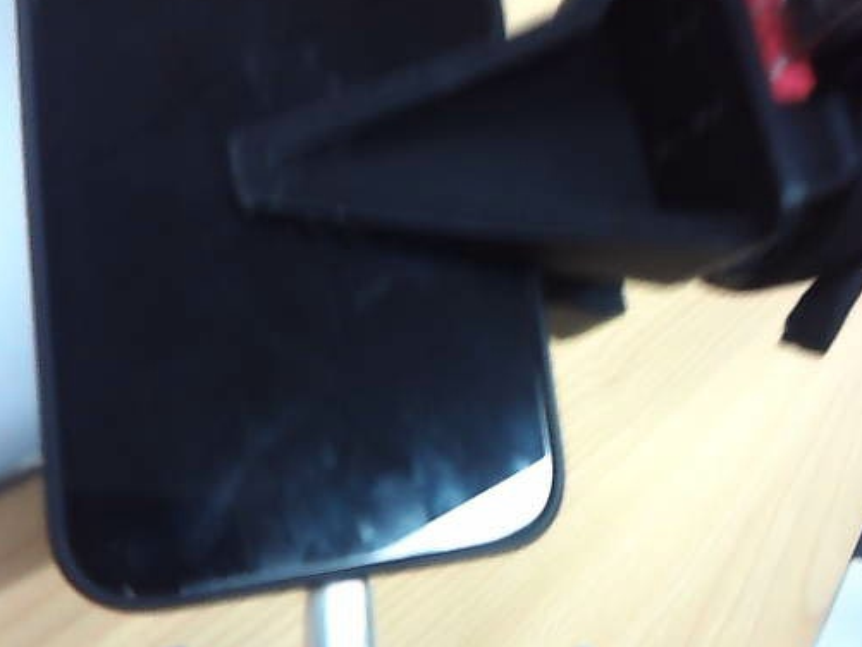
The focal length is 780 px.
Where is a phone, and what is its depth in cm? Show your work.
Location: (283, 403)
Edges: (35, 287), (466, 259)
Apparent span = √((466 - 35)² + (287 - 259)²) = 432 px
True span ≈ 6.4 cm
Distance = focal length × true span / apparent span = 780 × 6.4 / 432 = 11.6 cm
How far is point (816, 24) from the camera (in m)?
0.120
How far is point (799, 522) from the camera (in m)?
0.366
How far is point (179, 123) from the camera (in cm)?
11.8
